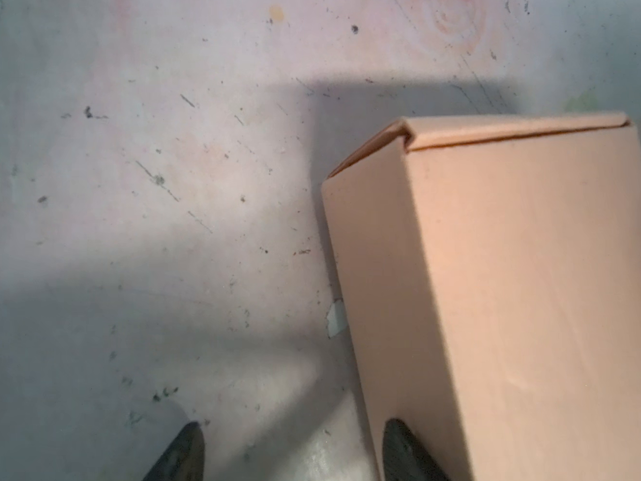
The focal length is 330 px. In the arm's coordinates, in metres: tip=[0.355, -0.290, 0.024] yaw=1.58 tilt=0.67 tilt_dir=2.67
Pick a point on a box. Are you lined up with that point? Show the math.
Box: at (514, 313)
Where the gripper would land if it went straight down: (273, 418)
Offset right in the picture: about 0.055 m
Offset up in the picture: about 0.032 m
Picture right, in the arm's axes = (cos(yaw), sin(yaw)) = (cos(1.58), sin(1.58)) = (-0.009, 1.000)
Picture up, in the arm's axes = (-sin(yaw), cos(yaw)) = (-1.000, -0.009)
Move = offset right * picture right + offset up * picture up = 0.055 * (-0.009, 1.000) + 0.032 * (-1.000, -0.009) = (-0.032, 0.055) m
Goal = tip + move = (0.355, -0.290) + (-0.032, 0.055) = (0.323, -0.235) m
Distance to move = sqrt((-0.032)^2 + 0.055^2) = 0.064 m
Lined up (within 0.02 m)? 0.064 >= 0.02, so no
